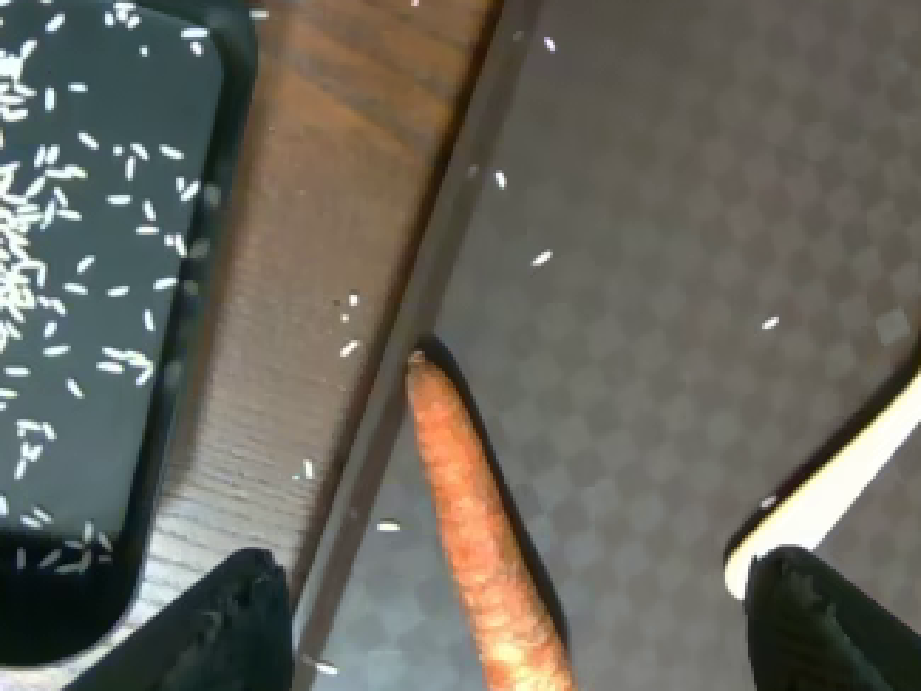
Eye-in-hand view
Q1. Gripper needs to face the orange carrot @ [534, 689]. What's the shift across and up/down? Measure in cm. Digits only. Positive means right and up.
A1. [+0.7, -16.8]

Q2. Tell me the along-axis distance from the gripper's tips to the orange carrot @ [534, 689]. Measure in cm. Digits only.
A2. 12.6

